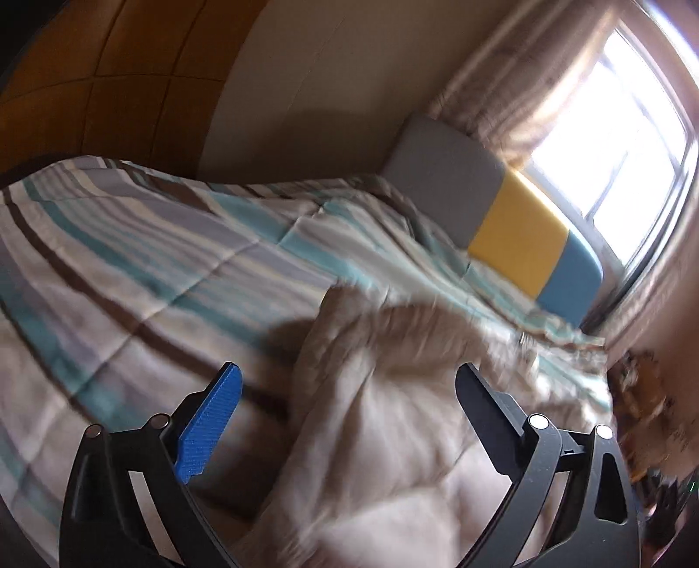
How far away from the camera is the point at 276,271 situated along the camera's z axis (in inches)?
11.95

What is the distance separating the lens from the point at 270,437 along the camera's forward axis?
0.165 meters

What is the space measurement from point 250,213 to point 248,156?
0.974m

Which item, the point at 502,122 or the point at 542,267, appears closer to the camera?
the point at 502,122

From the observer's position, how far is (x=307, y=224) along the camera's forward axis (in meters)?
0.456

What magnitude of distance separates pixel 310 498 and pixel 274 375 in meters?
0.112

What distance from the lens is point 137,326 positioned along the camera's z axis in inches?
6.64

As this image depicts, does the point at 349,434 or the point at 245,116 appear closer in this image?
the point at 349,434

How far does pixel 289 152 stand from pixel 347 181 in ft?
1.817

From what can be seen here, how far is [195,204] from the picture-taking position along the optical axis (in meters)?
0.335

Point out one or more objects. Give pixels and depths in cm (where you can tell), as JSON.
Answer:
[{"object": "wood-panelled wall", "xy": [101, 92]}, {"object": "striped bed", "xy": [143, 280], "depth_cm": 20.0}]

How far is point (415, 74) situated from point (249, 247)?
102.1 cm

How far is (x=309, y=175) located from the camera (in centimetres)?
114.0

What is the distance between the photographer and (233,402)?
100 mm

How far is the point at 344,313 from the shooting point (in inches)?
8.44

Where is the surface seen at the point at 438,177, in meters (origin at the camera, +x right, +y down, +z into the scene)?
(0.274, -0.364, 0.783)

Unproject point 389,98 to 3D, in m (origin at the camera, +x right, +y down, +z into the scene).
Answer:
(0.146, -0.784, 0.889)

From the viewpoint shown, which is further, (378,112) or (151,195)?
(378,112)
